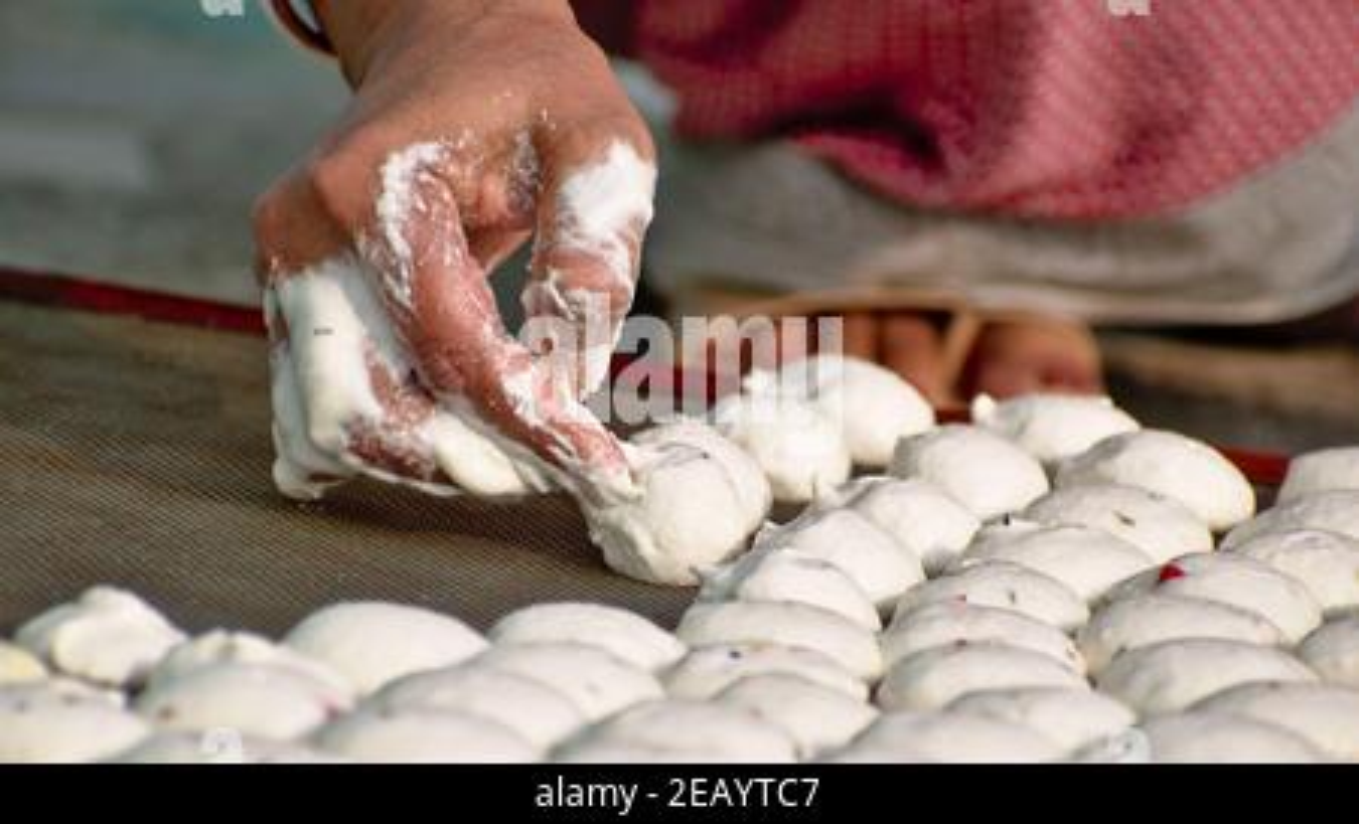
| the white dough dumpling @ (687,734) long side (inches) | 2 |
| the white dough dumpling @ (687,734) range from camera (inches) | 33 |
